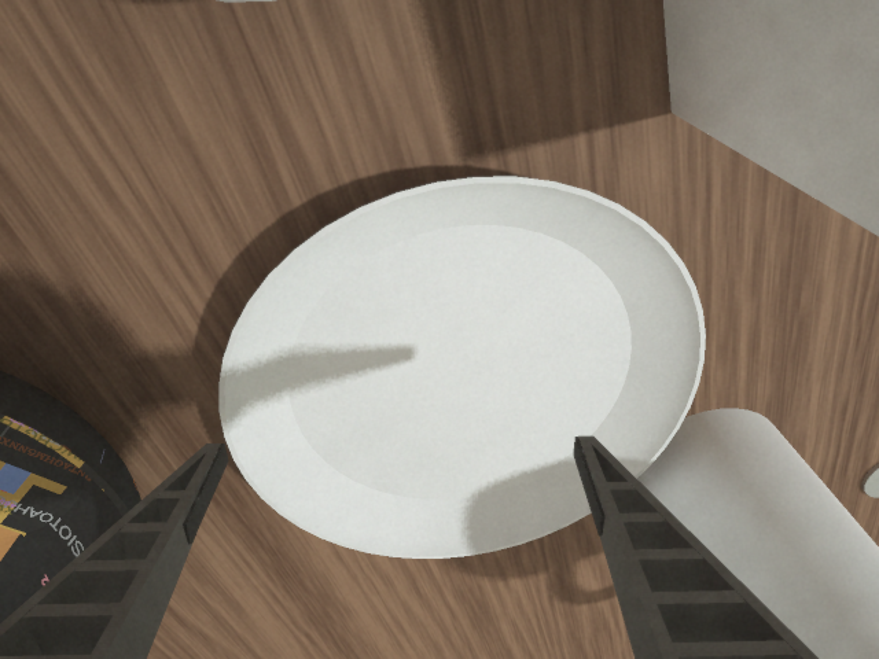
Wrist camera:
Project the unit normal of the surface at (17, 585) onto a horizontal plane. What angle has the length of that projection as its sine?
46°
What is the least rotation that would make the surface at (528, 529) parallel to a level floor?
44°
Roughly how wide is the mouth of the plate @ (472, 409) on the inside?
14.0 cm
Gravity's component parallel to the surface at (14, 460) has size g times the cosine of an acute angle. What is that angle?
90°
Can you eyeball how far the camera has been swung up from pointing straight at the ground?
36°
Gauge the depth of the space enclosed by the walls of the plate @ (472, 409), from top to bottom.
1.2 cm
